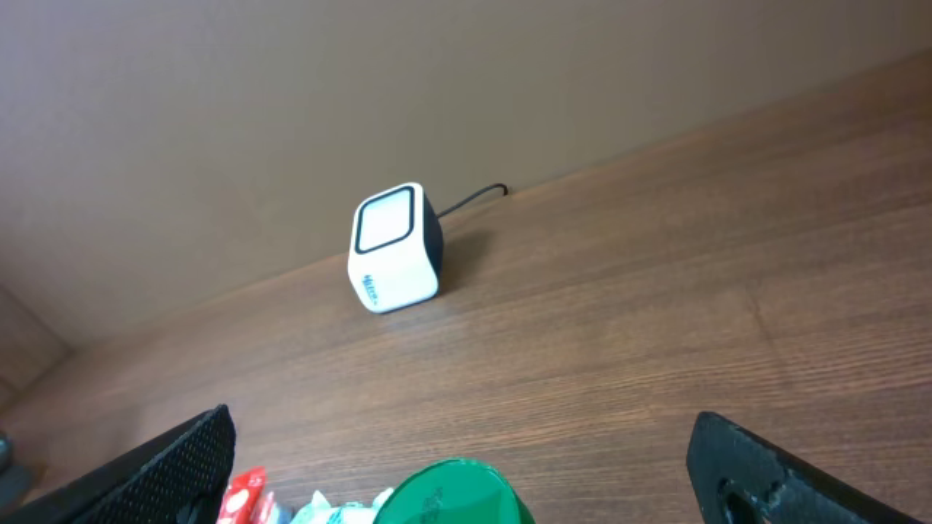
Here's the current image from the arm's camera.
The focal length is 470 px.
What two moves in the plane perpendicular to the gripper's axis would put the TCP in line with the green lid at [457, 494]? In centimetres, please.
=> Aligning the claw with the green lid at [457, 494] in the gripper frame takes 0.2 cm left and 9.1 cm down.
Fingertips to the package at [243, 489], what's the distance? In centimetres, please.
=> Straight-line range from the fingertips to the package at [243, 489]: 27.7 cm.
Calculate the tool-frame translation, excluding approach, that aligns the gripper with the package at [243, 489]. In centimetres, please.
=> The alignment correction needed for the package at [243, 489] in the gripper's frame is 14.2 cm left and 19.0 cm down.
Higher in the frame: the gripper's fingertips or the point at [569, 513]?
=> The gripper's fingertips are higher in the frame.
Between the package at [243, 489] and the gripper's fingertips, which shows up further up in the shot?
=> In the shot, the gripper's fingertips appear further up.
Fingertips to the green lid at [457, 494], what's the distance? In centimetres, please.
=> Straight-line range from the fingertips to the green lid at [457, 494]: 10.9 cm.
